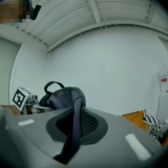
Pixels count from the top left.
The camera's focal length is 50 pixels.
From the viewpoint of this shot, is pixel (40,79) under 600 mm away? (Y/N) N
Which one's further back, pixel (115,91) or pixel (76,73)? pixel (76,73)
Is the distance from the camera to pixel (52,79) greater than the distance to pixel (78,67)? (Y/N) Y
